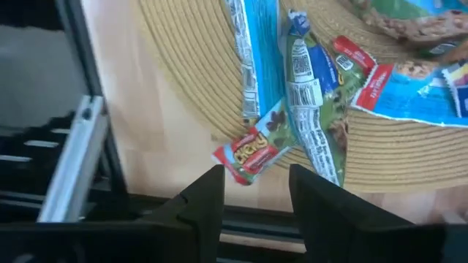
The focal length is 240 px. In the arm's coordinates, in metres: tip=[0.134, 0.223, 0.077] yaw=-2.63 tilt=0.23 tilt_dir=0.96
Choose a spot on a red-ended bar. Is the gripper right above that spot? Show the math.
Red-ended bar: pixel (252, 149)
Going straight down, the gripper lands at: (269, 119)
Offset right in the image ≈ -0.011 m
Offset up in the image ≈ -0.027 m
Image right, in the arm's axes = (cos(yaw), sin(yaw)) = (cos(-2.63), sin(-2.63)) = (-0.872, -0.490)
Image up, in the arm's axes = (-sin(yaw), cos(yaw)) = (0.490, -0.872)
Move = offset right × image right + offset up × image up = -0.011 × (-0.872, -0.490) + (-0.027) × (0.490, -0.872) = (-0.004, 0.029) m
Target = tip + move = (0.134, 0.223) + (-0.004, 0.029) = (0.130, 0.252) m
Length of the move = √((-0.004)² + 0.029²) = 0.029 m
Lined up (within 0.02 m)? 0.029 ≥ 0.02, so no
